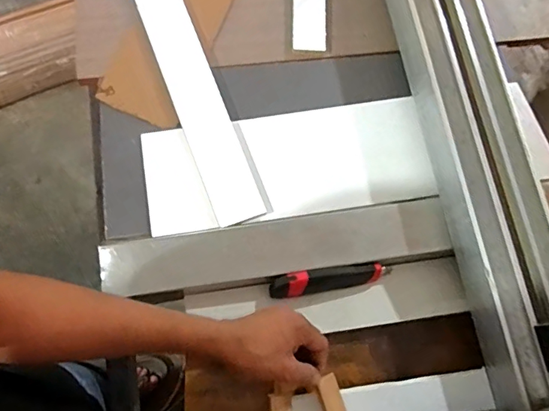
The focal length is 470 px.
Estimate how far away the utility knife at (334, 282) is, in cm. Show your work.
Edges: (268, 289), (387, 268)
Actual size across the view ≈ 14.9 cm
Apparent size = √((387 − 268)² + (289 − 268)²) = 121 px
Depth = focal length × actual size / apparent size = 470 × 14.9 / 121 = 57.9 cm
